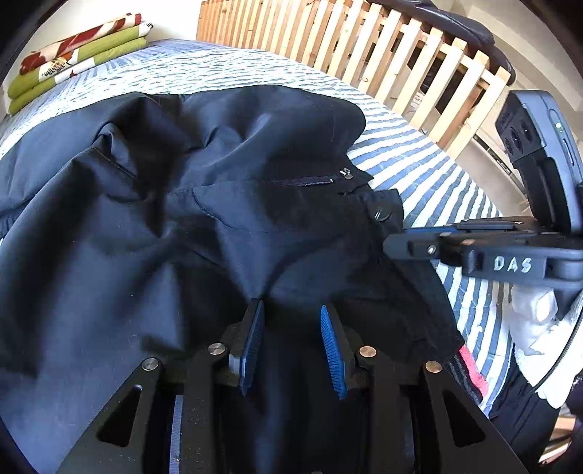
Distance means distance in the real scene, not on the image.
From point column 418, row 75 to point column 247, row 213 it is 55.4 centimetres.
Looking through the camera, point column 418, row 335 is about 12.9 centimetres away.
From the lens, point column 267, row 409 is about 8.9 centimetres away.
